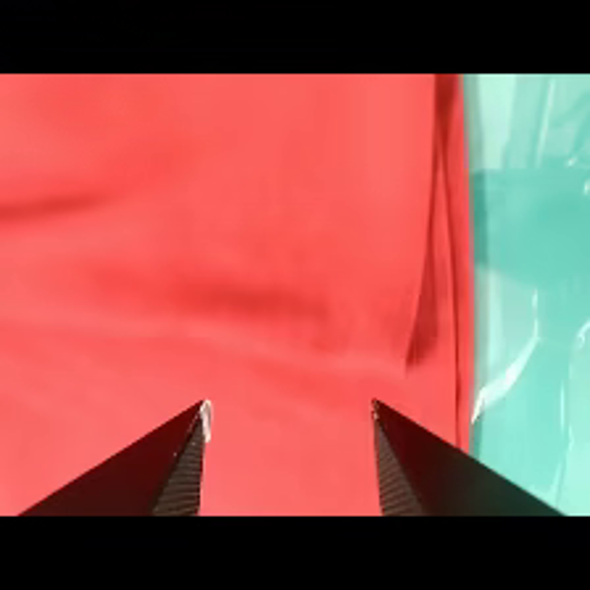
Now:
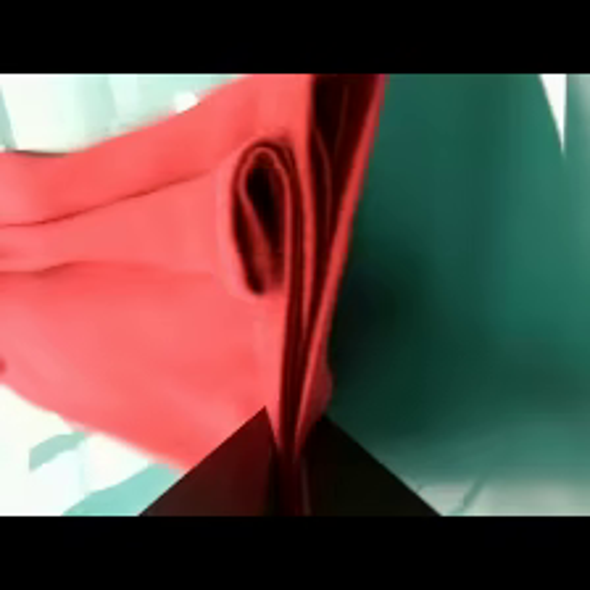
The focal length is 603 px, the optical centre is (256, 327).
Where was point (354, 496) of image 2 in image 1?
on the gripper
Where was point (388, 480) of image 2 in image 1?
on the gripper
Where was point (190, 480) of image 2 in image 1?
on the gripper
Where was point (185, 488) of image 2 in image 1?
on the gripper
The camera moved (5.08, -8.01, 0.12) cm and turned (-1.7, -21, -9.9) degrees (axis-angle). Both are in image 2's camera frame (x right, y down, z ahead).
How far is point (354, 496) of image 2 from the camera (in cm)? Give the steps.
Match in image 1: it moves with the camera, so can't triangulate
Estimated depth ~ 11.2 cm
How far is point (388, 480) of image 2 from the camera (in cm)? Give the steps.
Match in image 1: it moves with the camera, so can't triangulate
Estimated depth ~ 12.0 cm
